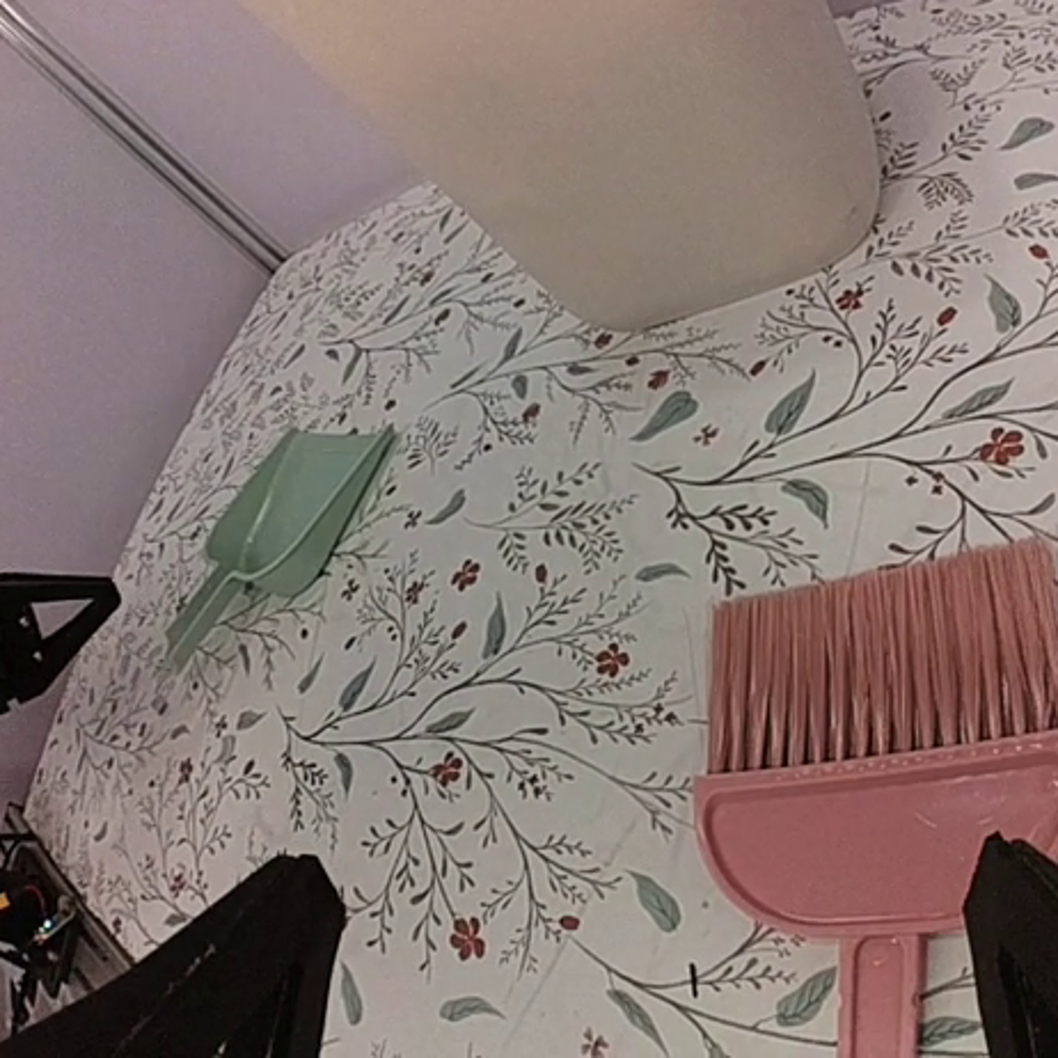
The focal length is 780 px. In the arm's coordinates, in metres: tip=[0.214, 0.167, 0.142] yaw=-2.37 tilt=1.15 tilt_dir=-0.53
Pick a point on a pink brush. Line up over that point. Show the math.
Pink brush: pixel (896, 727)
Going straight down, the gripper lands at: (893, 933)
Error right in the picture ≈ 0.008 m
Error up in the picture ≈ 0.060 m
Picture right, in the arm's axes = (cos(yaw), sin(yaw)) = (cos(-2.37), sin(-2.37)) = (-0.717, -0.697)
Picture up, in the arm's axes = (-sin(yaw), cos(yaw)) = (0.697, -0.717)
Move = error right * picture right + error up * picture up = 0.008 * (-0.717, -0.697) + 0.060 * (0.697, -0.717) = (0.036, -0.049) m
New position = tip + move = (0.214, 0.167) + (0.036, -0.049) = (0.250, 0.118) m
Distance to move = sqrt(0.036^2 + (-0.049)^2) = 0.061 m
Lined up before moving (within 0.02 m)? 0.061 >= 0.02, so no
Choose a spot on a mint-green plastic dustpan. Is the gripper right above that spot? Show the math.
Mint-green plastic dustpan: pixel (285, 555)
Going straight down, the gripper lands at: (893, 933)
Error right in the picture ≈ -0.318 m
Error up in the picture ≈ 0.223 m
Picture right, in the arm's axes = (cos(yaw), sin(yaw)) = (cos(-2.37), sin(-2.37)) = (-0.717, -0.697)
Picture up, in the arm's axes = (-sin(yaw), cos(yaw)) = (0.697, -0.717)
Move = error right * picture right + error up * picture up = -0.318 * (-0.717, -0.697) + 0.223 * (0.697, -0.717) = (0.383, 0.062) m
New position = tip + move = (0.214, 0.167) + (0.383, 0.062) = (0.597, 0.229) m
Distance to move = sqrt(0.383^2 + 0.062^2) = 0.388 m
Lined up (within 0.02 m)? 0.388 >= 0.02, so no
